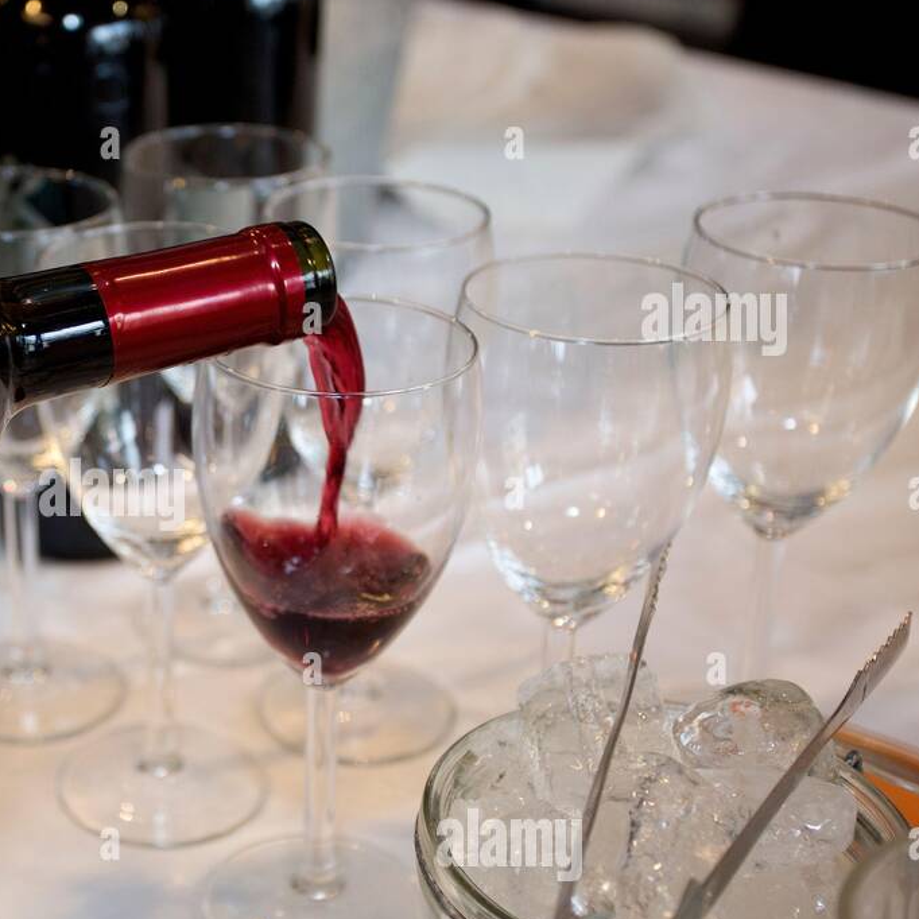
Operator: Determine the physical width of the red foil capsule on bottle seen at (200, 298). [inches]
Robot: Approximately 1.1 in
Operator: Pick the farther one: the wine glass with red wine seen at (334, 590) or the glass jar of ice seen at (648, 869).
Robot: The wine glass with red wine
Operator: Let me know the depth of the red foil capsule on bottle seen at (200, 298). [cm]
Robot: Approximately 62.3 cm
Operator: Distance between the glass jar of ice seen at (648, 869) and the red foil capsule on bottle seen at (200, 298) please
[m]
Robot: Approximately 0.173 m
